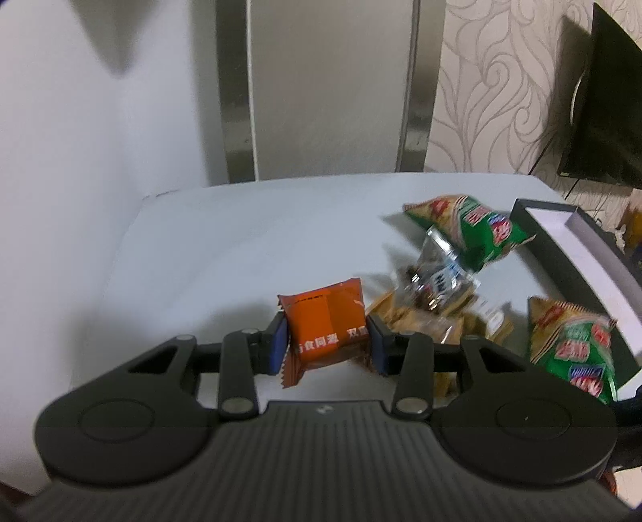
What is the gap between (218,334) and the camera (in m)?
0.231

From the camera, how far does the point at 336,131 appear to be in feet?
1.614

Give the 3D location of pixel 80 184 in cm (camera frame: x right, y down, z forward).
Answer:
(-34.4, -9.6, 30.7)

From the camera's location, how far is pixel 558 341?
0.566 ft

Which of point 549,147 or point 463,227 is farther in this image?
point 549,147

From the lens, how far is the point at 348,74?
1.403ft

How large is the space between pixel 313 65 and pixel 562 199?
1.789ft

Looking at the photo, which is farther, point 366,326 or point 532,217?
point 532,217

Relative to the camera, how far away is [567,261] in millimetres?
266

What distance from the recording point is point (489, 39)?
0.429 metres

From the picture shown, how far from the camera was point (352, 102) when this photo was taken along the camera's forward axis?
46.2cm

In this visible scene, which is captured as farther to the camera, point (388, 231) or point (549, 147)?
point (549, 147)

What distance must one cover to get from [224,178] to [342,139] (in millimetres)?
236

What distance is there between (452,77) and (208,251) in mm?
550

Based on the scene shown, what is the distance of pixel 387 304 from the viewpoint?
0.729 ft

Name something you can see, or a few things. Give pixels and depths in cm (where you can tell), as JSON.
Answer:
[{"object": "dark screen", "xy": [606, 113]}, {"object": "square orange snack packet", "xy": [325, 325], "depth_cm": 12.5}, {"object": "white table", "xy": [241, 249], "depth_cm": 31.5}]

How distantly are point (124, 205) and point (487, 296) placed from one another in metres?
0.561

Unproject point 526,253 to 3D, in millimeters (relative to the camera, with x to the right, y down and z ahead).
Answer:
(263, 1, 326)
